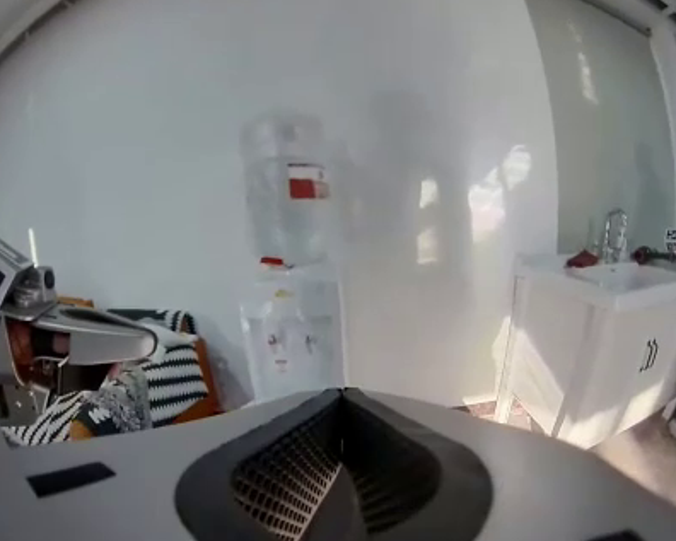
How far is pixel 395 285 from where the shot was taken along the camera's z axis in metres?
0.999

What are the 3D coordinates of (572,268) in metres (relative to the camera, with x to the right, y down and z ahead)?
(0.930, 0.001, 0.813)

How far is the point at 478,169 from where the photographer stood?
903 mm

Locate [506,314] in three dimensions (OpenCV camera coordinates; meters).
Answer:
(0.732, 0.199, 1.004)

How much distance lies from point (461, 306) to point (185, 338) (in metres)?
1.151

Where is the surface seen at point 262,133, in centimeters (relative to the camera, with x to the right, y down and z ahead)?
(-22.3, -39.8, 68.3)

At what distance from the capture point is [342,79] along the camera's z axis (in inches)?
33.85

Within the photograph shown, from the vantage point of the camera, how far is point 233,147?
92.4 centimetres

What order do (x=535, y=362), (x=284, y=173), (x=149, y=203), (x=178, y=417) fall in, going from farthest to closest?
(x=149, y=203) → (x=535, y=362) → (x=178, y=417) → (x=284, y=173)

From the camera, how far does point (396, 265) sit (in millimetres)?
984

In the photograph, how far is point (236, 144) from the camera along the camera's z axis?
3.023 ft

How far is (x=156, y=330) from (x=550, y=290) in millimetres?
1458

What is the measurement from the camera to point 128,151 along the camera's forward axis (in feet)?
3.074

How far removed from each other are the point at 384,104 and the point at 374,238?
52.1cm

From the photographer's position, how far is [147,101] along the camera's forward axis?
89.2 cm

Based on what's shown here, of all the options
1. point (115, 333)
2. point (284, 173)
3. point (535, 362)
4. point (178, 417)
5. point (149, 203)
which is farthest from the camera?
point (149, 203)

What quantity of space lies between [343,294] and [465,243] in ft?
1.719

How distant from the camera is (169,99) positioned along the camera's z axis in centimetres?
89.0

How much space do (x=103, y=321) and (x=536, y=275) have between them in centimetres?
115.6

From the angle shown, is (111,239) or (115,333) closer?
(115,333)

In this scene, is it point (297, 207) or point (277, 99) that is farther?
point (277, 99)

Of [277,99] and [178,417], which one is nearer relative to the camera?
[178,417]

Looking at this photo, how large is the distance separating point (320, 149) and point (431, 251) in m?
0.563
